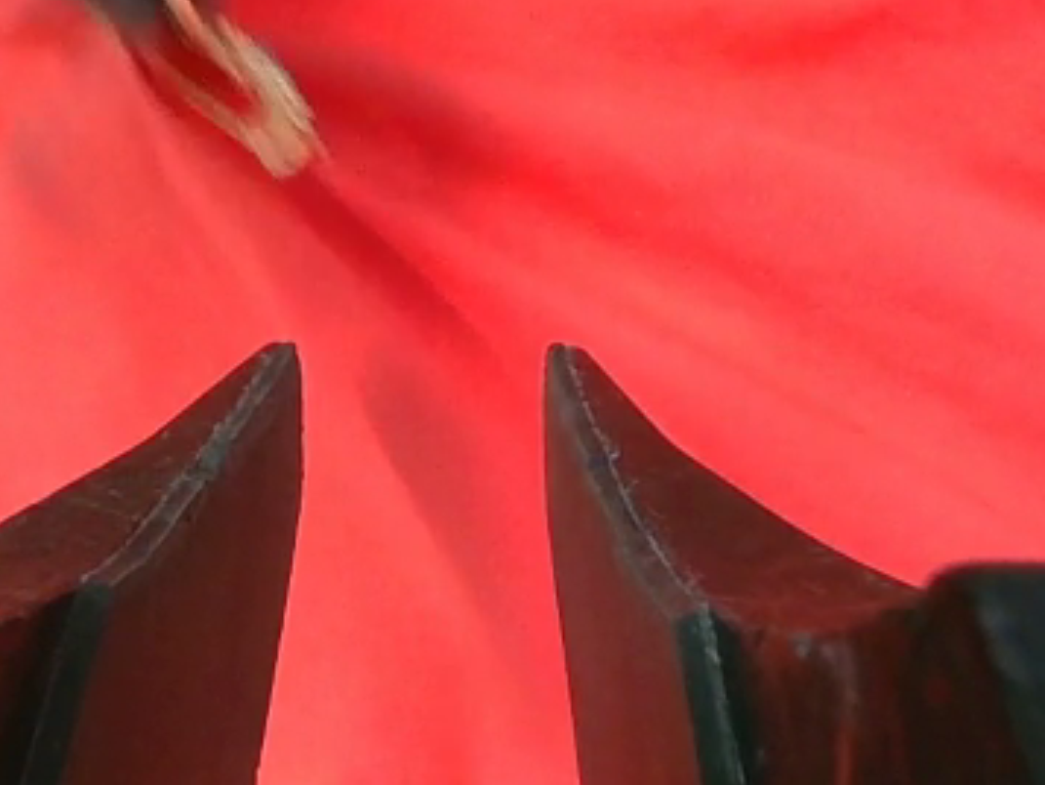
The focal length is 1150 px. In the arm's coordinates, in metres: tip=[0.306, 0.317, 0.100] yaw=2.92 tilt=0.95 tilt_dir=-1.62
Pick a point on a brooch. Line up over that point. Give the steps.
Brooch: pixel (250, 89)
Going straight down, the gripper lands at: (526, 346)
Error right in the picture ≈ -0.016 m
Error up in the picture ≈ 0.033 m
Picture right, in the arm's axes = (cos(yaw), sin(yaw)) = (cos(2.92), sin(2.92)) = (-0.976, 0.220)
Picture up, in the arm's axes = (-sin(yaw), cos(yaw)) = (-0.220, -0.976)
Move = error right × picture right + error up × picture up = -0.016 × (-0.976, 0.220) + 0.033 × (-0.220, -0.976) = (0.008, -0.036) m
Goal = tip + move = (0.306, 0.317) + (0.008, -0.036) = (0.314, 0.281) m
Distance to move = √(0.008² + (-0.036)²) = 0.037 m
Already lined up (within 0.02 m)? 0.037 ≥ 0.02, so no
